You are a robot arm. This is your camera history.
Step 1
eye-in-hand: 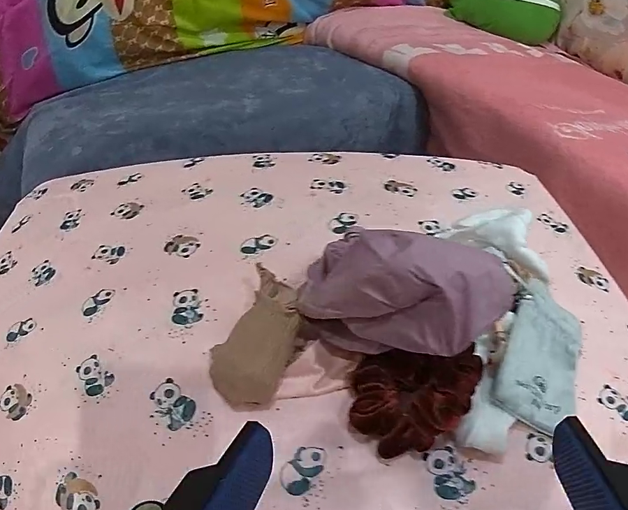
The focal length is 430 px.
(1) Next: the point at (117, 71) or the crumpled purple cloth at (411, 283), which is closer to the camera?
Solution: crumpled purple cloth at (411, 283)
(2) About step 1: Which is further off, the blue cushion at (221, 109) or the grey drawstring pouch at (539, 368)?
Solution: blue cushion
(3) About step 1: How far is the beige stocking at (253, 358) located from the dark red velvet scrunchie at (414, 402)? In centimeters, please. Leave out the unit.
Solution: 9.8
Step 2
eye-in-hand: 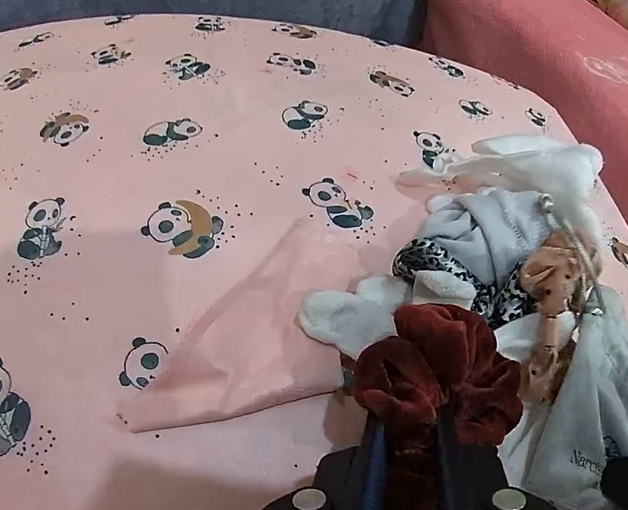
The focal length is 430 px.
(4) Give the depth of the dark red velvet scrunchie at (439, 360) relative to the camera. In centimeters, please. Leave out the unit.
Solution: 11.7
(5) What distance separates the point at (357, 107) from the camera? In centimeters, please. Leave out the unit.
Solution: 26.9
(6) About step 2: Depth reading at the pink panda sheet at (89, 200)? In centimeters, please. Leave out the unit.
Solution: 18.7
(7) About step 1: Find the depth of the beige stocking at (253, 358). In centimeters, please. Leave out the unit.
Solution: 25.2
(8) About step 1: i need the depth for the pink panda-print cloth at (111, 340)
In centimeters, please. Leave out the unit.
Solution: 29.1
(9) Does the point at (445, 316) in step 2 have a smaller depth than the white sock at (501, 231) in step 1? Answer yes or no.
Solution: Yes.
